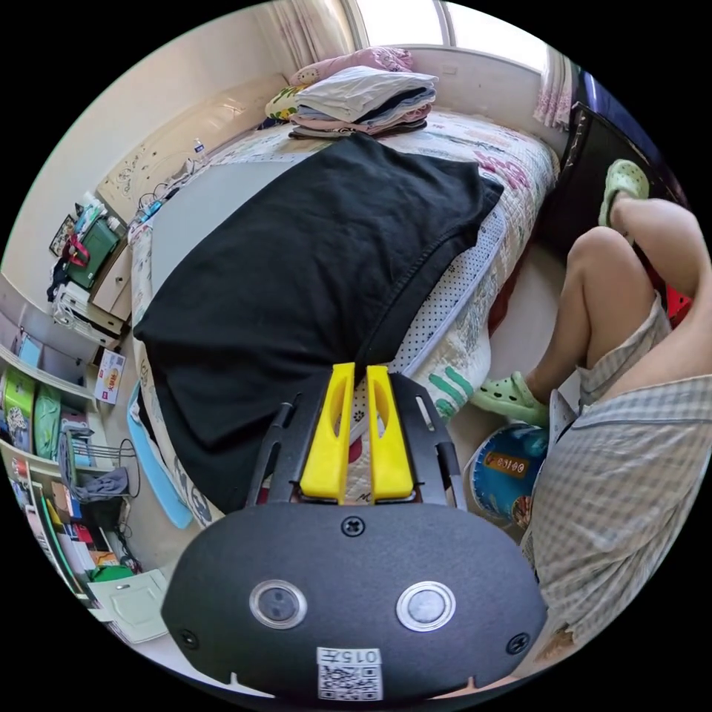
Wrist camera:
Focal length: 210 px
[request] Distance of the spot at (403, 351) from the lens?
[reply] 0.177 m.
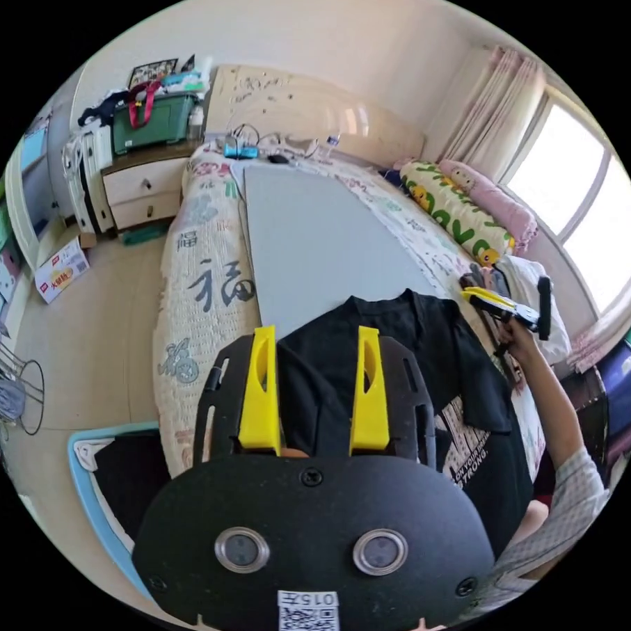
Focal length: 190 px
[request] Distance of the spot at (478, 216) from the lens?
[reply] 0.744 m.
